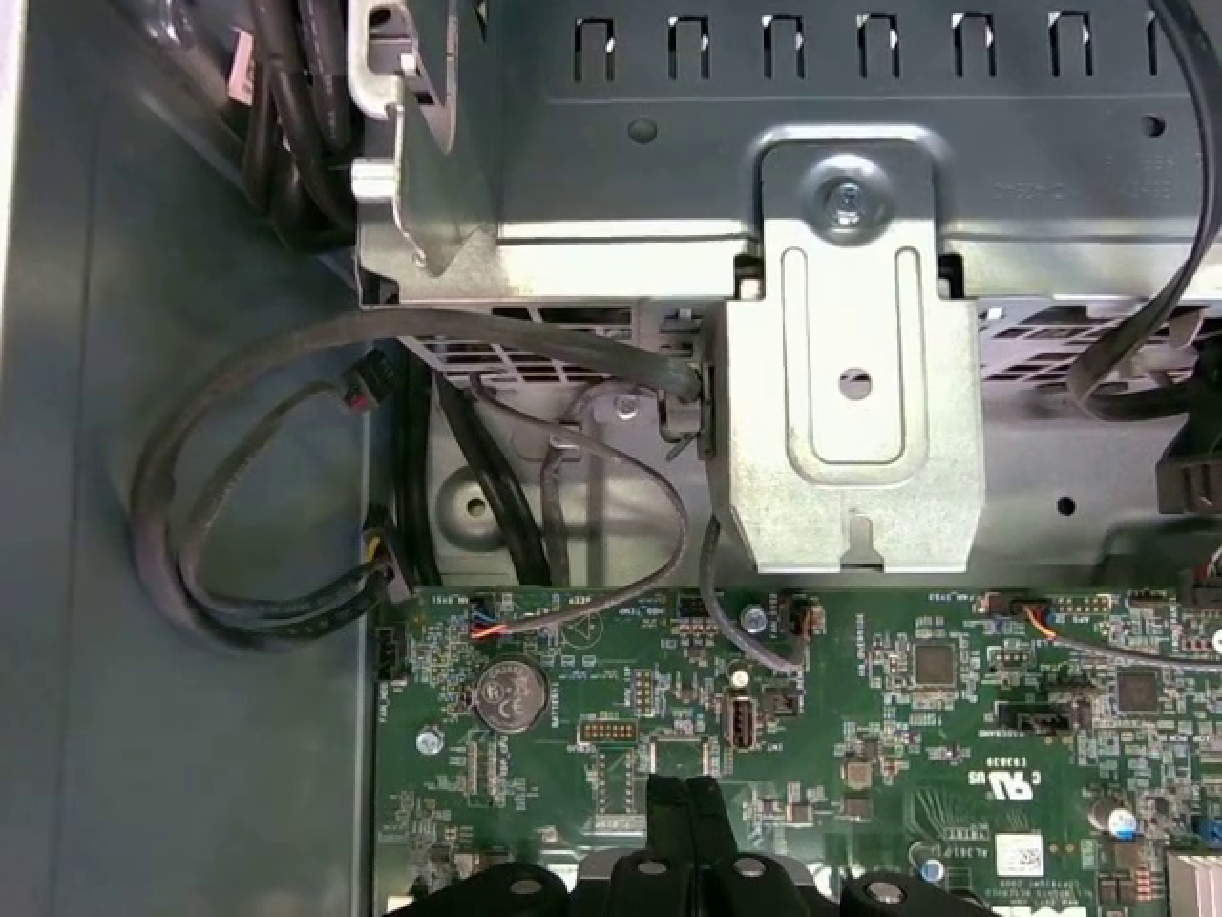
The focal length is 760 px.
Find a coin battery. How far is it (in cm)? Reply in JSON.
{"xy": [506, 692], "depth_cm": 21.4}
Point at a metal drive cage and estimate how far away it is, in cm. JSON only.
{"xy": [839, 363], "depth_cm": 14.3}
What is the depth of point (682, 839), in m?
0.118
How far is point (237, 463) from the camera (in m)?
0.124
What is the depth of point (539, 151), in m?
0.150
